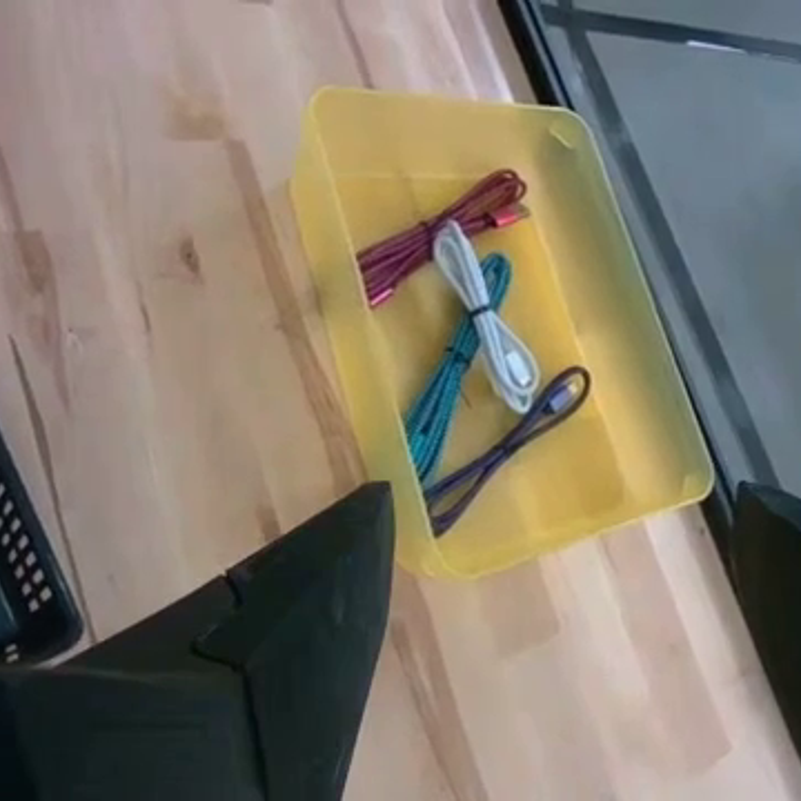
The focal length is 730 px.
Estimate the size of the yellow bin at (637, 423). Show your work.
True span: about 27.1 cm
Edges: (410, 94), (567, 544)
Span in the image = sqrt((567 - 410)^2 + (544 - 94)^2) = 477 px
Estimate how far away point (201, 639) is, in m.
0.061
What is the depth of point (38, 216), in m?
0.335
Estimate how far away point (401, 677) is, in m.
0.357
